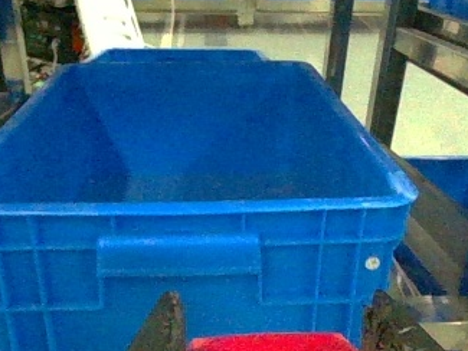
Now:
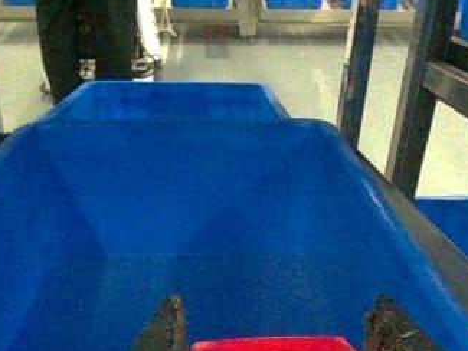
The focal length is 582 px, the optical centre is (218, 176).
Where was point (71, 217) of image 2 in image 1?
[101, 141]
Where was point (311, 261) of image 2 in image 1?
[295, 175]
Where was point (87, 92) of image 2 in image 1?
[104, 55]
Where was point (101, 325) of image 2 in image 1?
hidden
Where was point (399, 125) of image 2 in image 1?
[376, 85]
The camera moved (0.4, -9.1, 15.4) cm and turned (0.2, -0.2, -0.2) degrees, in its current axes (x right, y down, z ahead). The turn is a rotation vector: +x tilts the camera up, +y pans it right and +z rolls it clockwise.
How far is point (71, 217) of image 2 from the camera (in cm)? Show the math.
In image 1: (101, 141)
Lens distortion: small
Without the rotation = (101, 141) rotated by (-0.2, 0.2, 0.2) degrees = (103, 143)
Shift in y = 143 - 217 = -74 px
Pixels from centre = 143 - 176 = -33 px
Depth = (focal length * move down - pixels from centre * move ahead) / shift = (582 * (-9.1) - (-33) * 15.4) / (-74) = (-5296.2 - (-508.2)) / (-74) = -4788 / (-74) = 64.7 cm
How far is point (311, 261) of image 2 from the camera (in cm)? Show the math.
In image 1: (295, 175)
Lens distortion: small
Without the rotation = (295, 175) rotated by (-0.2, 0.2, 0.2) degrees = (297, 177)
Shift in y = 177 - 261 = -84 px
Pixels from centre = 177 - 176 = 1 px
Depth = (focal length * move down - pixels from centre * move ahead) / shift = (582 * (-9.1) - 1 * 15.4) / (-84) = (-5296.2 - 15.4) / (-84) = -5311.6 / (-84) = 63.2 cm
